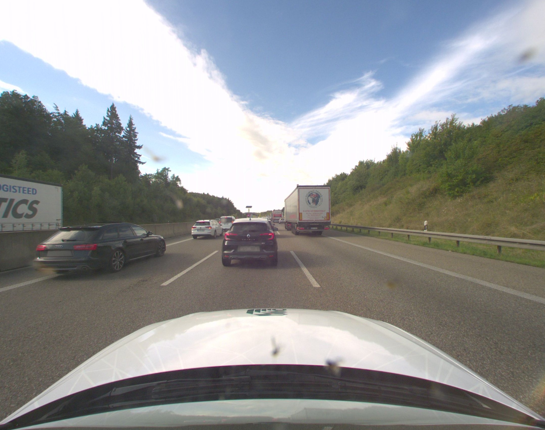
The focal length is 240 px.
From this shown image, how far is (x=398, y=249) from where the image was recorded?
37.7ft

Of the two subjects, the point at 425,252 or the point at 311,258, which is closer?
the point at 311,258

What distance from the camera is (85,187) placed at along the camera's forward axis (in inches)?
1826

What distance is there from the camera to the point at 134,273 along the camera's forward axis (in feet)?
22.2

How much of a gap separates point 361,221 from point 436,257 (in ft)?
78.0

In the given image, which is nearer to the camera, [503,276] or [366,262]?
[503,276]

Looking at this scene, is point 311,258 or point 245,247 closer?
point 245,247

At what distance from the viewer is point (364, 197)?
4775cm

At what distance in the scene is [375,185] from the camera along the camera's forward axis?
4640 cm

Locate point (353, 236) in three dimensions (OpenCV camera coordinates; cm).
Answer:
(631, 167, 1936)

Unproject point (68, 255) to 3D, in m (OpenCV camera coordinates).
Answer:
(-5.22, 1.01, 6.02)

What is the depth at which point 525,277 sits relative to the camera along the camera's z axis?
6.18 meters

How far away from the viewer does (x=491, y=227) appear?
14157 millimetres

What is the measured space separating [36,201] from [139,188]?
59544 mm

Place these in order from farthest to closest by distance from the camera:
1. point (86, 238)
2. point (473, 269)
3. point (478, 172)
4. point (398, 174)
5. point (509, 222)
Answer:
point (398, 174) > point (478, 172) > point (509, 222) > point (473, 269) > point (86, 238)

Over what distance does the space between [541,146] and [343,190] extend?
153 feet

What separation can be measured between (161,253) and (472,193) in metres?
21.7

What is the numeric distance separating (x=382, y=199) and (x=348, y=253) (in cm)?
3060

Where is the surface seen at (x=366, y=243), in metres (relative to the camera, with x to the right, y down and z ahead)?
(5.32, 1.62, 14.13)

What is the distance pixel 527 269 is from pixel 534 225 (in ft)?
25.1

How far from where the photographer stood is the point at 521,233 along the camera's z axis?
1233cm

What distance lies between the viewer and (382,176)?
4984 centimetres

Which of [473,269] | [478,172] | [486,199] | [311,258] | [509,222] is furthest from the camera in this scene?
[478,172]
